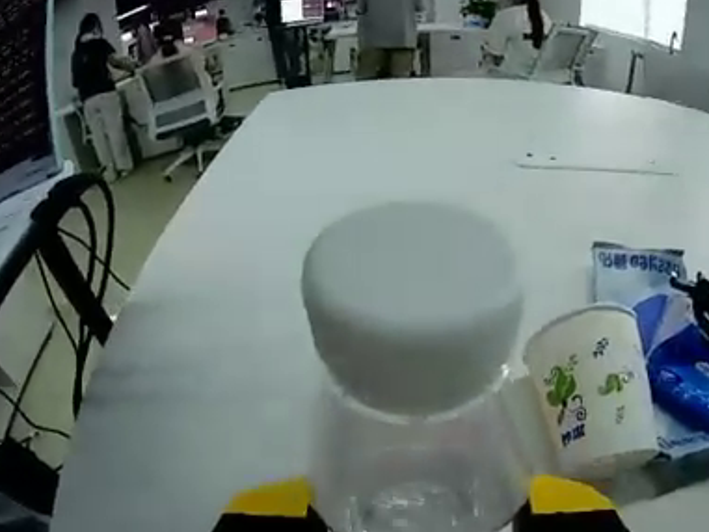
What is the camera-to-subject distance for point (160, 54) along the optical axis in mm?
2304

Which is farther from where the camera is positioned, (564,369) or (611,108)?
(611,108)

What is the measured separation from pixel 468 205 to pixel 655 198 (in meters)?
0.270

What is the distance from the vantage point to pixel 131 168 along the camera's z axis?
299.1 cm

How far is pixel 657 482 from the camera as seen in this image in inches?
6.06

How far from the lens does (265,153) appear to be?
604 millimetres

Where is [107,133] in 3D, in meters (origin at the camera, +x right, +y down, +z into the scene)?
(-2.046, -1.113, 2.630)

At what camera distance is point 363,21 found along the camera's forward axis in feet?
8.001

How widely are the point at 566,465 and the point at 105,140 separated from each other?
3516 millimetres

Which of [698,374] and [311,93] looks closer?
[698,374]

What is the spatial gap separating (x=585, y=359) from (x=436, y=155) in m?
0.405

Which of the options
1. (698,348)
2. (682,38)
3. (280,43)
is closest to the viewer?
(698,348)

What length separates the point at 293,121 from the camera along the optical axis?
72.6 centimetres

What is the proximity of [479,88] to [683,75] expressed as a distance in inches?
51.33

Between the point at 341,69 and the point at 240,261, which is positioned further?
the point at 341,69

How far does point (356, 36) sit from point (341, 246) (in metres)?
3.102

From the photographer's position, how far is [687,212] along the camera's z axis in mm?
373

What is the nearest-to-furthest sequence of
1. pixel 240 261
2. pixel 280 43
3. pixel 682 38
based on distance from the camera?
pixel 240 261, pixel 682 38, pixel 280 43

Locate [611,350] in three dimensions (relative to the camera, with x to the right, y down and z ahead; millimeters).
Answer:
(126, 40, 162)

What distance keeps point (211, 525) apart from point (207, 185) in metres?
0.460

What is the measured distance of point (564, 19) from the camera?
3.708m

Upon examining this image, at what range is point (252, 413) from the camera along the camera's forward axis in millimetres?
241

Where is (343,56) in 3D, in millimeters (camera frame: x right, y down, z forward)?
(-149, -1705, 2908)
